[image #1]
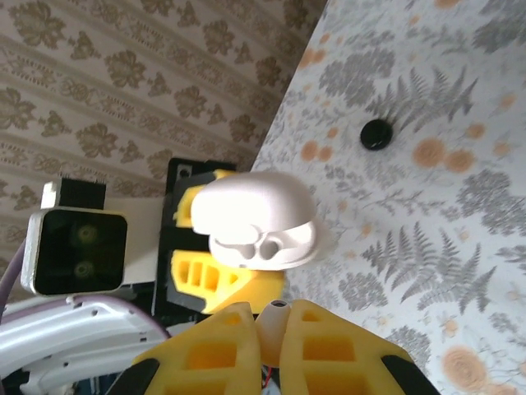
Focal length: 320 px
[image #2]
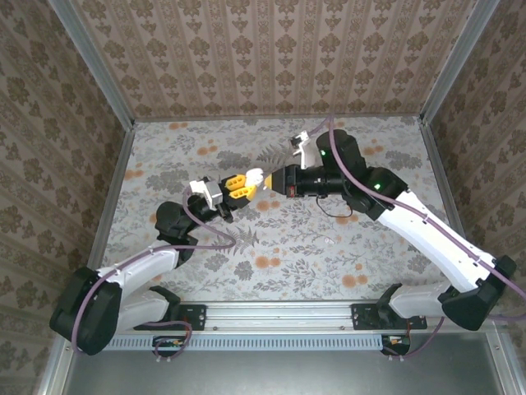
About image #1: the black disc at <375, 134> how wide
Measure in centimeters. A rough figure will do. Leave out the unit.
5
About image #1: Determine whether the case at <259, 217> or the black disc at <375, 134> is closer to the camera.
case
